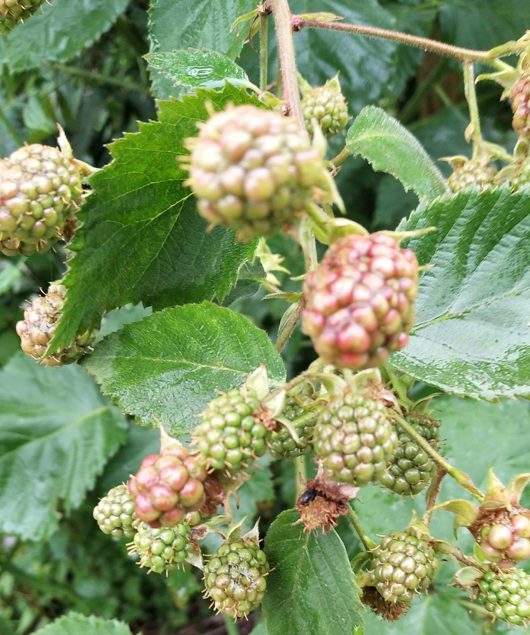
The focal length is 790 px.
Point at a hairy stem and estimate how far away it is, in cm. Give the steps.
Pixel: (403, 40)
Endpoints: (292, 17), (504, 65)
Span in pixels = sqrt((504 - 292)**2 + (65 - 17)**2) = 217 px
Actual span ~ 4.6 cm
Distance from the camera = focal length * actual span / span in pixels = 790 * 4.6 / 217 = 16.7 cm
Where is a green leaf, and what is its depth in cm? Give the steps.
Pixel: (150, 227)
Endpoints: (66, 345), (207, 91)
Span in pixels = sqrt((207 - 66)**2 + (345 - 91)**2) = 291 px
Actual span ~ 5.6 cm
Distance from the camera = focal length * actual span / span in pixels = 790 * 5.6 / 291 = 15.2 cm
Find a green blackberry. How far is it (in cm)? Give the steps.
Pixel: (354, 439)
Endpoints: (349, 391), (359, 485)
Span in pixels = sqrt((359 - 349)**2 + (485 - 391)**2) = 95 px
Actual span ~ 1.4 cm
Distance from the camera = focal length * actual span / span in pixels = 790 * 1.4 / 95 = 11.6 cm
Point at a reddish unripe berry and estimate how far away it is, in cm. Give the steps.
Pixel: (360, 301)
Endpoints: (338, 366), (384, 235)
Span in pixels = sqrt((384 - 338)**2 + (366 - 235)**2) = 139 px
Actual span ~ 1.9 cm
Distance from the camera = focal length * actual span / span in pixels = 790 * 1.9 / 139 = 10.8 cm
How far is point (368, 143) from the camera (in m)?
0.169
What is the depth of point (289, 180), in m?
0.104
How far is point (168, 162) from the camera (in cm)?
15.2
